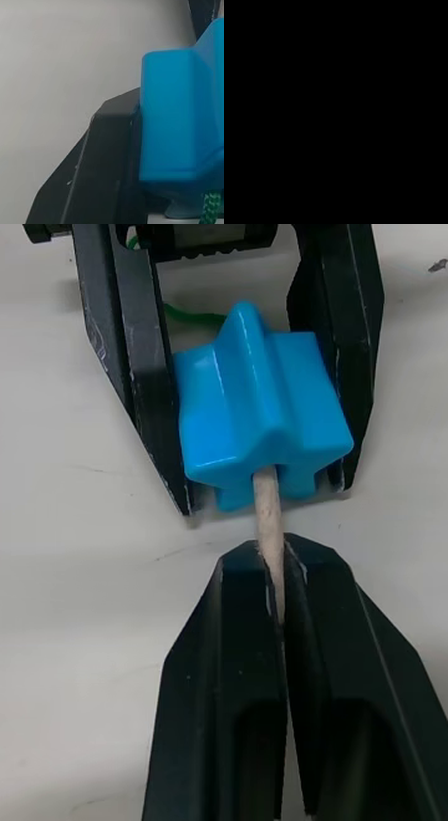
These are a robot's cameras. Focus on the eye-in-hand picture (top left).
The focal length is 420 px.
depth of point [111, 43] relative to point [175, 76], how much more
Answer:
0.031 metres
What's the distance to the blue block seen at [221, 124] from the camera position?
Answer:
0.068 metres
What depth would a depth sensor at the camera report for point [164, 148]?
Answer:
0.073 metres
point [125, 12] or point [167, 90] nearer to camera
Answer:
point [167, 90]
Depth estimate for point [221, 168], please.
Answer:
0.067 metres
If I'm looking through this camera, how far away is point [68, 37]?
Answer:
0.114 metres
